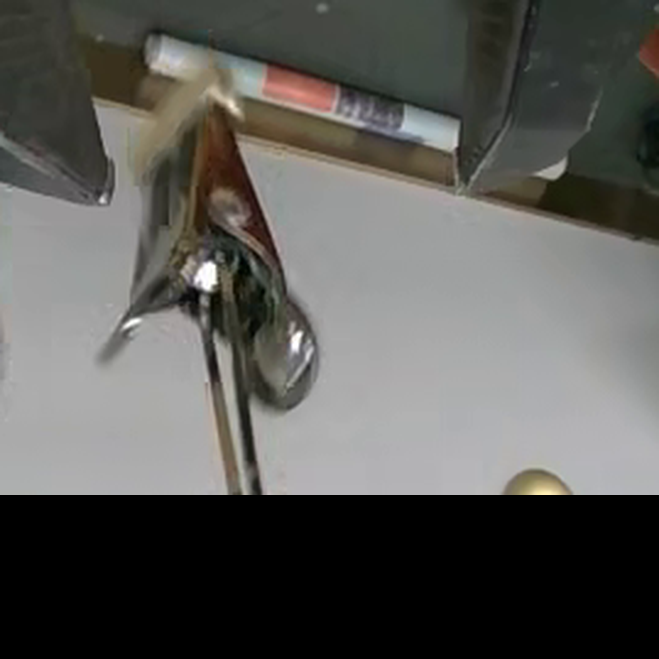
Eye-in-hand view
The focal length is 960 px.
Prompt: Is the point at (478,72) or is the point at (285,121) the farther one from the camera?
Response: the point at (285,121)

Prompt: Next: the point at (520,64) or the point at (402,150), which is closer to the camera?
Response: the point at (520,64)

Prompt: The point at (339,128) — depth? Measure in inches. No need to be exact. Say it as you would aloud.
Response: forty-eight inches

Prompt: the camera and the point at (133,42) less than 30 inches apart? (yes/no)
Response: no

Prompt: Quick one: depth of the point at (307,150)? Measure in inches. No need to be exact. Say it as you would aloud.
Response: forty-seven inches

